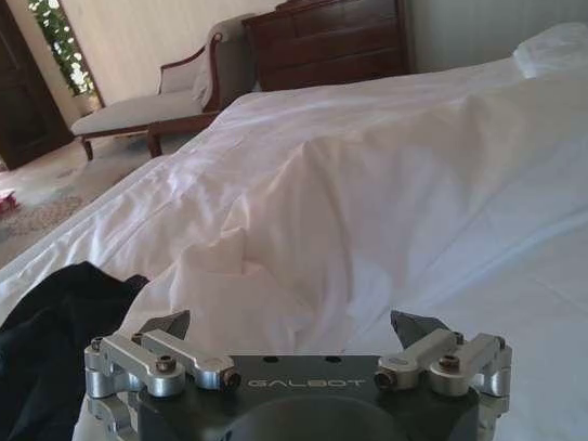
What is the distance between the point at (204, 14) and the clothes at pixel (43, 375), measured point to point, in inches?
148.3 inches.
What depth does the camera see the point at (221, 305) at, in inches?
11.5 inches.
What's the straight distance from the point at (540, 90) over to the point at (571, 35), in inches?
45.4 inches.
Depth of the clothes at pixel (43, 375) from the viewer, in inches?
19.4 inches.
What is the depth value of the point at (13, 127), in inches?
175.2 inches.
